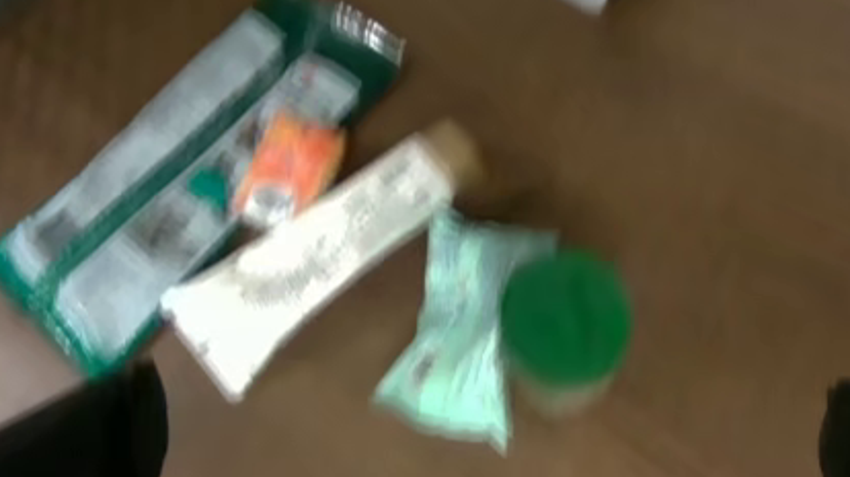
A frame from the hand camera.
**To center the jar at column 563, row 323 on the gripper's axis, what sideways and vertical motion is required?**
4.1 centimetres to the right, then 13.4 centimetres down.

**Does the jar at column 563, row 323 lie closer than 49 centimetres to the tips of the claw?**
Yep.

